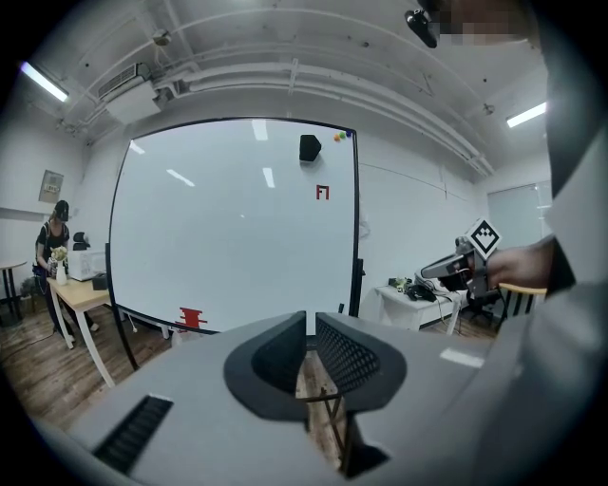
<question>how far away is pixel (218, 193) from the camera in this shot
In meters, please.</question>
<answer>0.465 meters, roughly.</answer>
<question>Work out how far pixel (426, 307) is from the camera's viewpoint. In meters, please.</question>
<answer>It's 0.903 meters away.</answer>
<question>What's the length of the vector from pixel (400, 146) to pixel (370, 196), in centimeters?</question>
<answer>They're about 104.5 centimeters apart.</answer>
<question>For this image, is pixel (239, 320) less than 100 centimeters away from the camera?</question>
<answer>Yes</answer>
